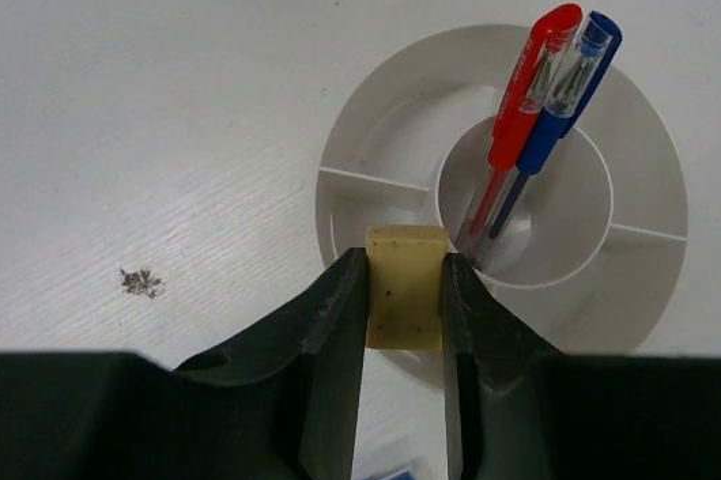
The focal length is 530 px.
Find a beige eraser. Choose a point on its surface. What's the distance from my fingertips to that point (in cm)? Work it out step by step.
Where the fingertips would meet: at (403, 262), depth ~ 14.9 cm
Beige eraser: at (406, 253), depth ~ 14.3 cm
Ahead = object depth - fingertip depth = 14.3 - 14.9 = -0.6 cm
Right of the fingertips ~ 0.1 cm
Down from the fingertips ~ -0.3 cm
Total distance = sqrt(ahead**2 + right**2 + down**2) = sqrt((-0.6)**2 + 0.1**2 + (-0.3)**2) = 0.7 cm
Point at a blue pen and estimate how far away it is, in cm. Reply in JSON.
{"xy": [599, 40], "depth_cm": 15.0}
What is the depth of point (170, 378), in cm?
4.1
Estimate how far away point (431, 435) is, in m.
0.279
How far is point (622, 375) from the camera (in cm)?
3.3
